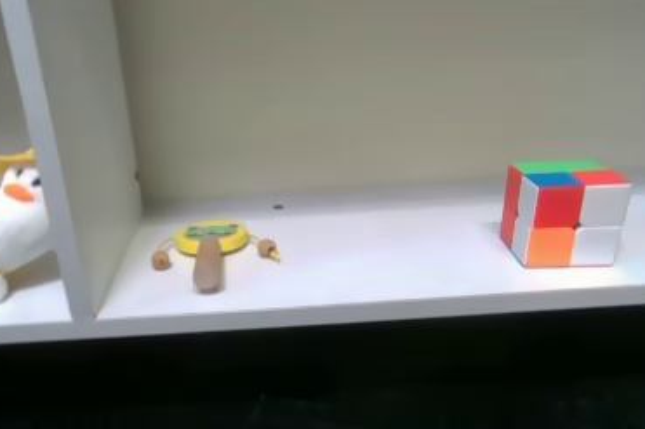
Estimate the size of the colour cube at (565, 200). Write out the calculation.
Real size: about 6.2 cm
Edge pixels: (565, 162), (565, 266)
Size in the image = 266 - 162 = 104 px
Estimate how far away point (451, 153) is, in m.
0.435
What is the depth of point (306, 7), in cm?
39.1
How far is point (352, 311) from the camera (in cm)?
30.7
